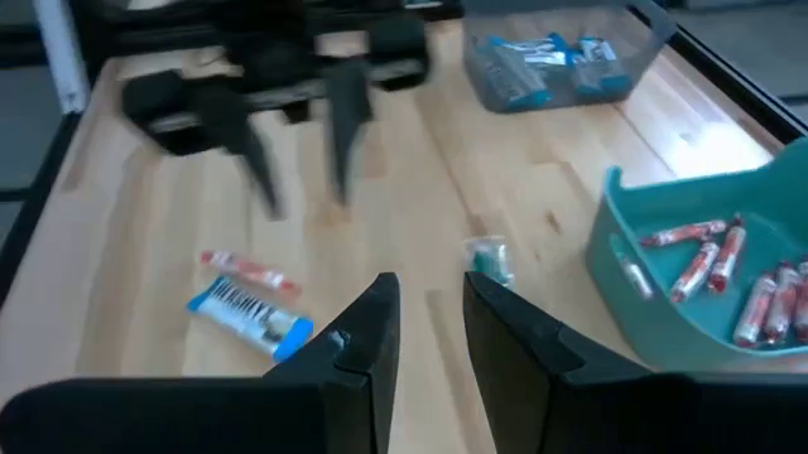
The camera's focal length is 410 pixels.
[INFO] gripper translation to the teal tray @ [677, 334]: 15 cm to the right, then 9 cm down, then 10 cm forward
